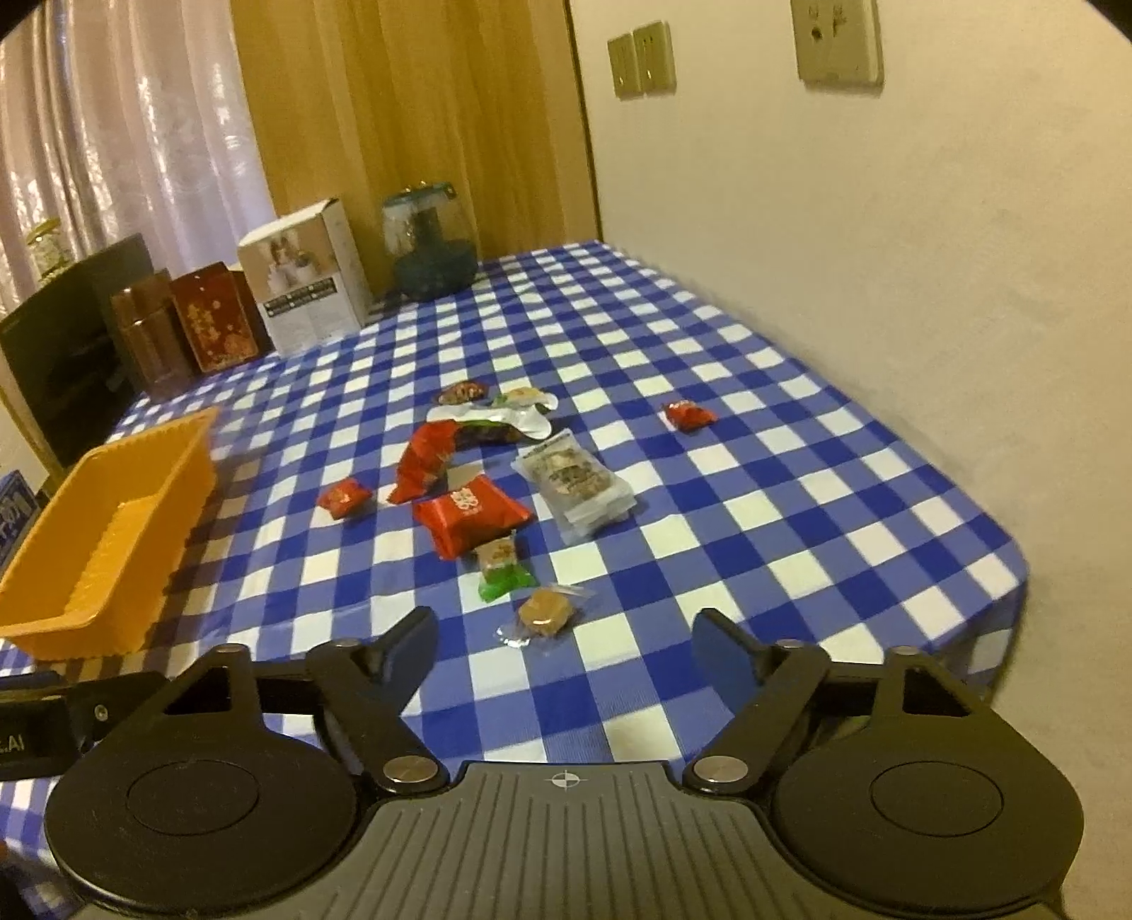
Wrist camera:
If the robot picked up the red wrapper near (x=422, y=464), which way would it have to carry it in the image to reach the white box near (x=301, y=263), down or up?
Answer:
up
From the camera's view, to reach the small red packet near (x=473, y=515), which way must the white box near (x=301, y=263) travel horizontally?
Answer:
right
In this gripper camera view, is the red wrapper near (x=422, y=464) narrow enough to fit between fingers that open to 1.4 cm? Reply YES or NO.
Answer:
NO
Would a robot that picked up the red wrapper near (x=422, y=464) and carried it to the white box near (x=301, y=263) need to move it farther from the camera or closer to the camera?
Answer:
farther
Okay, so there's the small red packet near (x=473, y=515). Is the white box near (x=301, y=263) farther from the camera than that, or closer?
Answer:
farther
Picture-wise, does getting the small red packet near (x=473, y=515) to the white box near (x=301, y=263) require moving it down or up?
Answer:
up
